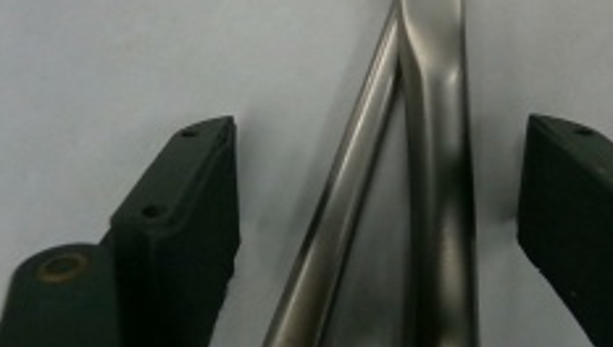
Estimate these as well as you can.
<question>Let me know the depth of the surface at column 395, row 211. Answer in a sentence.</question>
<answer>Along the camera's viewing axis, the surface at column 395, row 211 is 4.4 in out.</answer>
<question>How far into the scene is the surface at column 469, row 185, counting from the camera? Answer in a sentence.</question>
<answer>The z-distance from the camera to the surface at column 469, row 185 is 4.0 in.</answer>
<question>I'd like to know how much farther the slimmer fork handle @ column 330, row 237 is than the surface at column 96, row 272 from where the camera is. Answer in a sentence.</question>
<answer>Depth-wise, the slimmer fork handle @ column 330, row 237 exceeds the surface at column 96, row 272 by 1.9 in.</answer>
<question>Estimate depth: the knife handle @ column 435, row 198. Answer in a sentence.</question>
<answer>The z-distance from the camera to the knife handle @ column 435, row 198 is 4.0 in.</answer>
